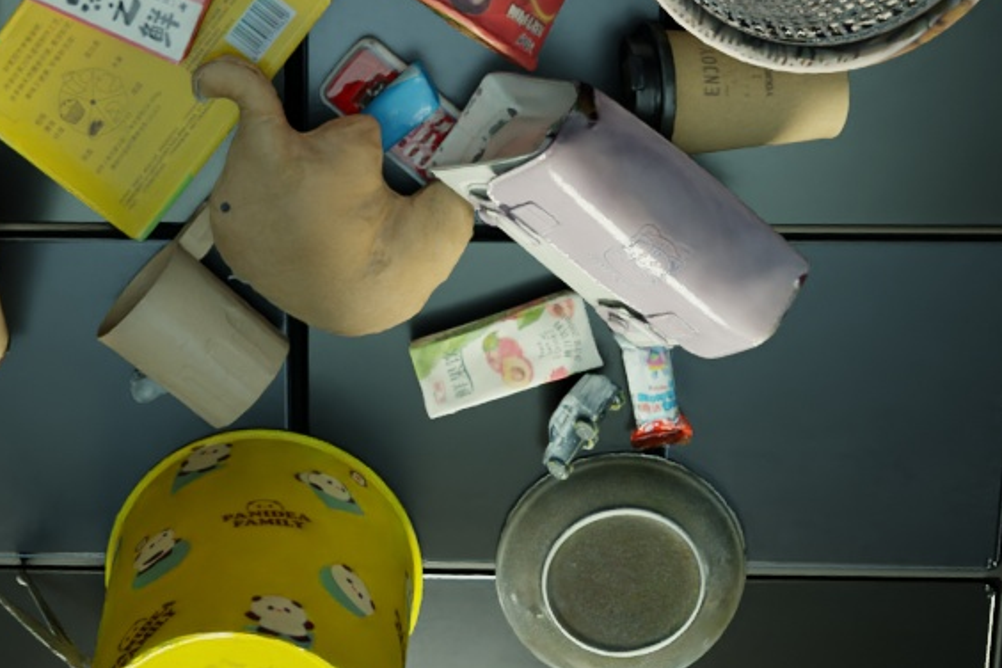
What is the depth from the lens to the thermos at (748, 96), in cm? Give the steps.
Opposite edges: (620, 64), (844, 127)
Actual size across the view ≈ 14.9 cm
Apparent size = sqrt((844 - 620)^2 + (127 - 64)^2) = 233 px
Focal length ≈ 1630 px
Depth = focal length * actual size / apparent size = 1630 * 14.9 / 233 = 104.2 cm
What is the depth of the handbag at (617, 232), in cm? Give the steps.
Opposite edges: (473, 93), (771, 338)
Actual size across the view ≈ 23.9 cm
Apparent size = sqrt((771 - 473)^2 + (338 - 93)^2) = 386 px
Depth = focal length * actual size / apparent size = 1630 * 23.9 / 386 = 100.9 cm
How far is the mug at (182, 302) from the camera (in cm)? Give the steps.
Opposite edges: (148, 262), (242, 416)
Actual size across the view ≈ 12.2 cm
Apparent size = sqrt((242 - 148)^2 + (416 - 262)^2) = 180 px
Depth = focal length * actual size / apparent size = 1630 * 12.2 / 180 = 110.5 cm
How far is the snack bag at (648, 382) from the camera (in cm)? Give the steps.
Opposite edges: (615, 329), (633, 447)
Actual size across the view ≈ 8.2 cm
Apparent size = sqrt((633 - 615)^2 + (447 - 329)^2) = 119 px
Depth = focal length * actual size / apparent size = 1630 * 8.2 / 119 = 112.3 cm
